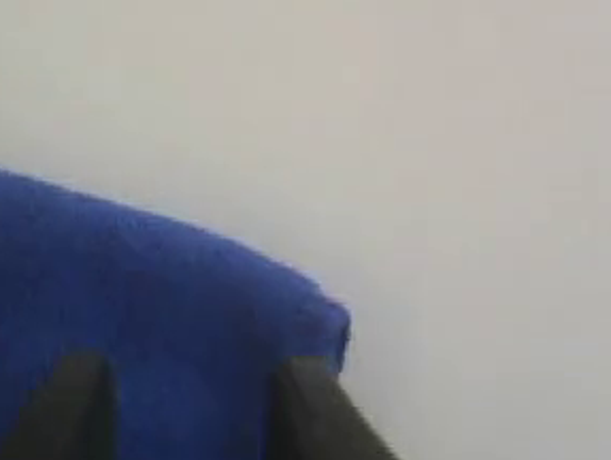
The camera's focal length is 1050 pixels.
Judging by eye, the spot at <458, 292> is 7 in from the camera.
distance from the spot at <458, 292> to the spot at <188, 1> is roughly 3 in
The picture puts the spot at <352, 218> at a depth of 7 in.
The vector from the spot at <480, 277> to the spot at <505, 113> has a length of 1 in.
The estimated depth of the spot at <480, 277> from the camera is 7 in.
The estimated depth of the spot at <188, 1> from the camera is 7 in.
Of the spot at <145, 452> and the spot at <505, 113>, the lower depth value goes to the spot at <145, 452>.
